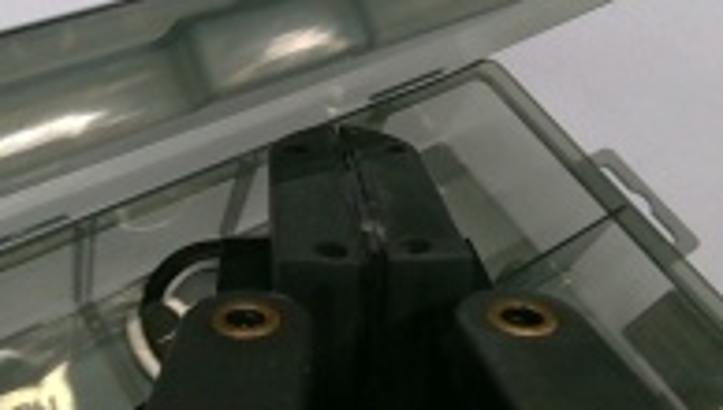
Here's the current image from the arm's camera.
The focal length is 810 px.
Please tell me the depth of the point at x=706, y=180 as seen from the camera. That's 0.330 m.
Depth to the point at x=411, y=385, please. Close to 0.074 m.
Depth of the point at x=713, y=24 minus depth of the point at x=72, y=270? Close to 0.187 m.
